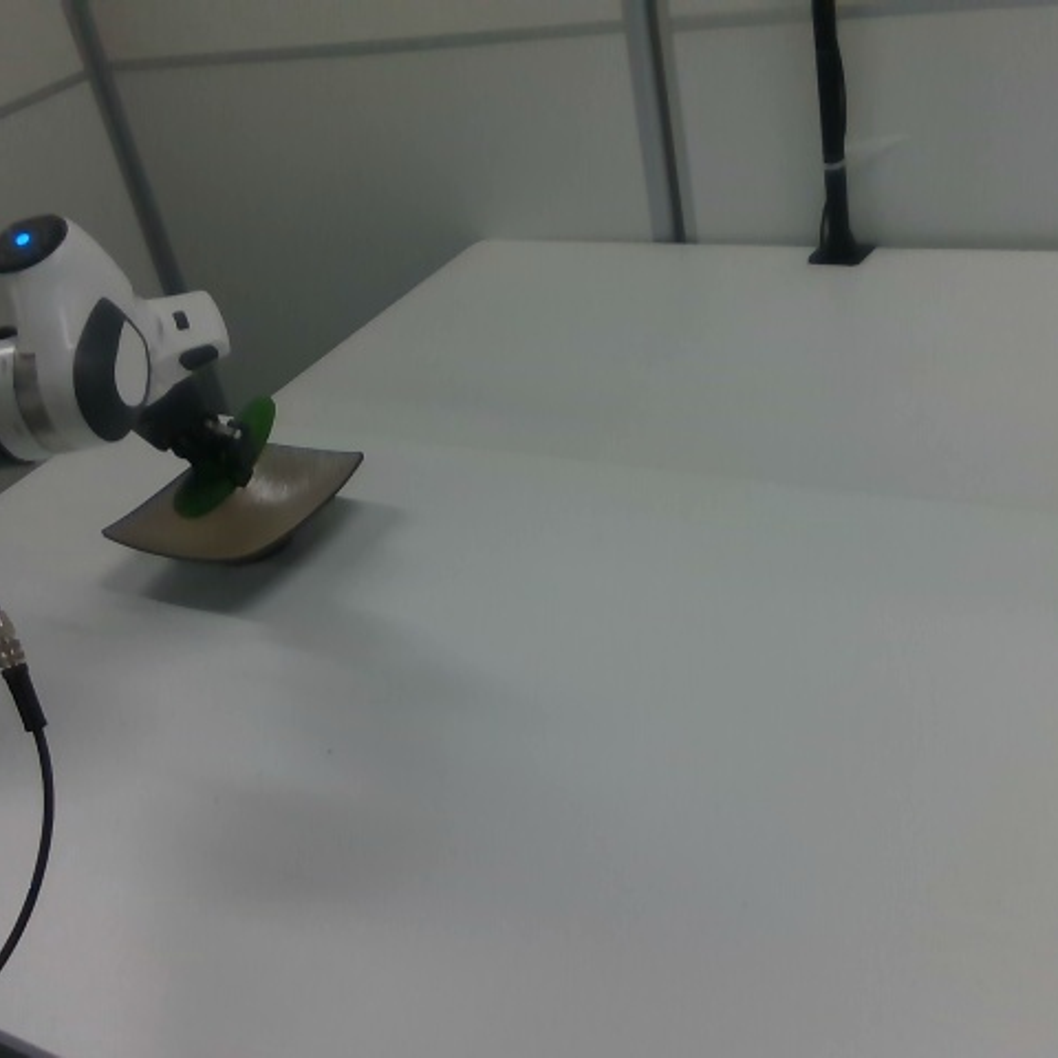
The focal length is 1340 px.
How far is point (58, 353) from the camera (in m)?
1.007
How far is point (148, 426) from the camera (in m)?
1.194
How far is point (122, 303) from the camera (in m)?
1.081
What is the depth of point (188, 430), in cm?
123.8
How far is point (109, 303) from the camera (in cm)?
105.7
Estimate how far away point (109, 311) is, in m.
1.046
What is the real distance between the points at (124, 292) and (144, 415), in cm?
13.2
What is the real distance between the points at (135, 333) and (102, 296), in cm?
3.8
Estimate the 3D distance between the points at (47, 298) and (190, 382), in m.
0.199
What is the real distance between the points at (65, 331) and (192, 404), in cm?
20.0
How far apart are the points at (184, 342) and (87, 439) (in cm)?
14.8
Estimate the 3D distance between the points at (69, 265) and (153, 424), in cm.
20.0
